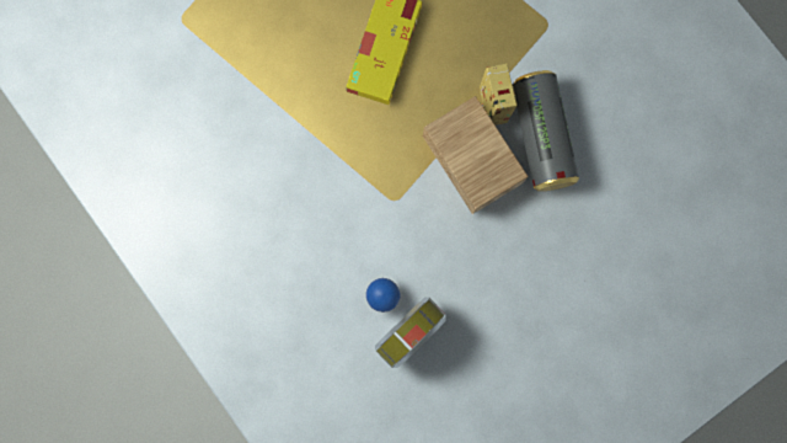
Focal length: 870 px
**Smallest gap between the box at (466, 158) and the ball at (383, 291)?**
around 12.3 centimeters

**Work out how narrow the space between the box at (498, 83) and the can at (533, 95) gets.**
around 1.1 centimeters

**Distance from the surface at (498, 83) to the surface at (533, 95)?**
around 5.5 centimeters

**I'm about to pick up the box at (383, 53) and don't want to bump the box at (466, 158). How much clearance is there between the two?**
around 5.5 centimeters

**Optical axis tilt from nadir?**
around 7°

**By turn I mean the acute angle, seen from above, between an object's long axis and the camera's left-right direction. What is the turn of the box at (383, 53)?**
around 72°

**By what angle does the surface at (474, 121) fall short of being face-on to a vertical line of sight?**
around 0°

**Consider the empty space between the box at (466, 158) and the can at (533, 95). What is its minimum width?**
around 0.8 centimeters

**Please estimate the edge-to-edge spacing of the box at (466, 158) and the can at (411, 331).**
around 11.3 centimeters

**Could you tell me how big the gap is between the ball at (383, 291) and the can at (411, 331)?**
around 1.5 centimeters

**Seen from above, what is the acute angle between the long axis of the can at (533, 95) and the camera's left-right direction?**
around 79°

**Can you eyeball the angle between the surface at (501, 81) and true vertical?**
around 90°

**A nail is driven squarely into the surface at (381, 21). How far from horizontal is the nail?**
around 90°

